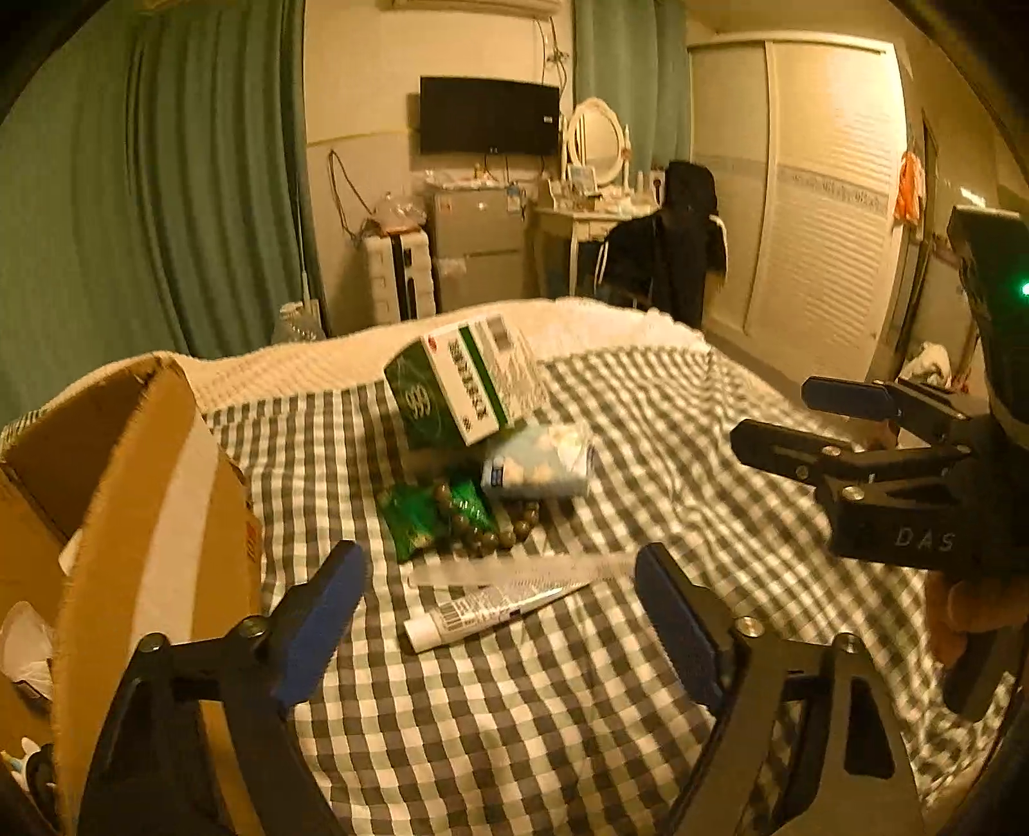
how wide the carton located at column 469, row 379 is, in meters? 0.077
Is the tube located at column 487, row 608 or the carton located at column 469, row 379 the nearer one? tube
